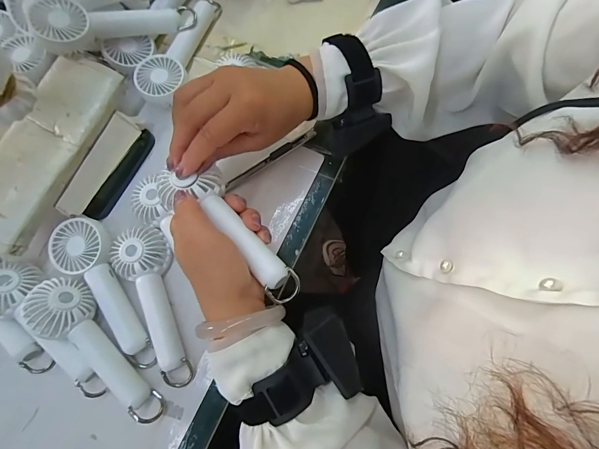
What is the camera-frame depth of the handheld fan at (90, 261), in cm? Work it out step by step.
Edge pixels: (78, 216), (136, 367)
Real span parallel to the image plane ≈ 16.3 cm
Apparent span = √((136 - 78)² + (367 - 216)²) = 162 px
Focal length ≈ 340 px
Distance = focal length · real span / apparent span = 340 · 16.3 / 162 = 34.2 cm
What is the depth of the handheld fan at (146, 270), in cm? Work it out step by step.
Edge pixels: (125, 230), (193, 379)
Real span parallel to the image plane ≈ 16.4 cm
Apparent span = √((193 - 125)² + (379 - 230)²) = 164 px
Distance = focal length · real span / apparent span = 340 · 16.4 / 164 = 34.0 cm
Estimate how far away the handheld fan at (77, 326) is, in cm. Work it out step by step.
Edge pixels: (27, 293), (164, 404)
Real span parallel to the image plane ≈ 16.9 cm
Apparent span = √((164 - 27)² + (404 - 293)²) = 176 px
Distance = focal length · real span / apparent span = 340 · 16.9 / 176 = 32.6 cm
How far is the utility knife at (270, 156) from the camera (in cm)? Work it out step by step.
Edge pixels: (224, 187), (314, 130)
Real span parallel to the image plane ≈ 12.1 cm
Apparent span = √((314 - 224)² + (187 - 130)²) = 107 px
Distance = focal length · real span / apparent span = 340 · 12.1 / 107 = 38.4 cm
